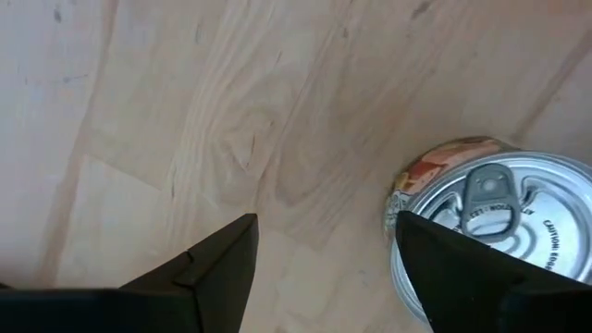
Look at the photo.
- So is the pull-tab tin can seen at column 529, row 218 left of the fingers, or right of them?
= right
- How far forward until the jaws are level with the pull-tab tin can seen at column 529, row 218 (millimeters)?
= 5
